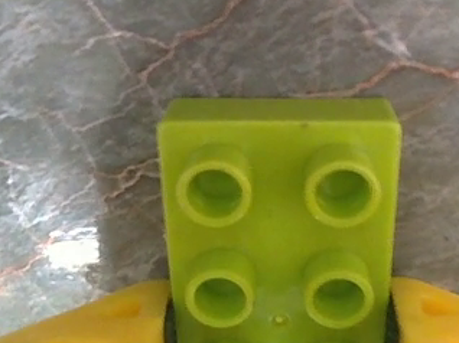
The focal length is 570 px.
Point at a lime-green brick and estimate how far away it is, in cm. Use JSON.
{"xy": [279, 186], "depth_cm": 7.6}
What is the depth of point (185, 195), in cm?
7.2
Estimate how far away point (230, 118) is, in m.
0.07
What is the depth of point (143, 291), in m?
0.08
